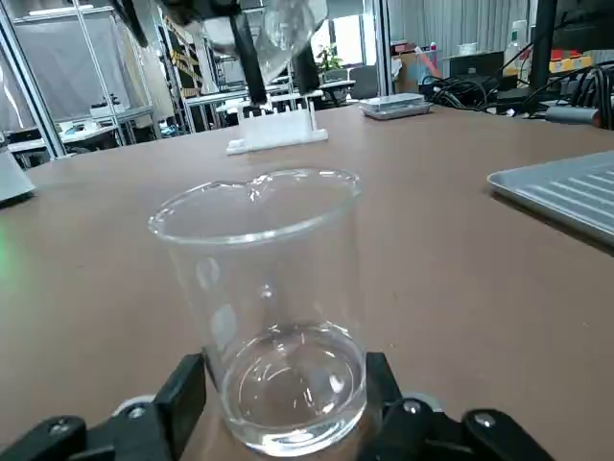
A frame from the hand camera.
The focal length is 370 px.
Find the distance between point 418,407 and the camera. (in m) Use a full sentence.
Looking through the camera, point 418,407 is about 0.101 meters away.

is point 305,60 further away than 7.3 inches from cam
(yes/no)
yes

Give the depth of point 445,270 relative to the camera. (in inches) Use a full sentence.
From where the picture was taken, point 445,270 is about 10.0 inches away.

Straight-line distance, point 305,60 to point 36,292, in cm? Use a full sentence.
In the real scene, point 305,60 and point 36,292 are separated by 32.3 centimeters, point to point.

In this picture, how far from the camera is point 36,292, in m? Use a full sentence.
The range from the camera to point 36,292 is 0.321 meters.

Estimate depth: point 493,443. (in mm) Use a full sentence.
Looking through the camera, point 493,443 is about 88 millimeters away.

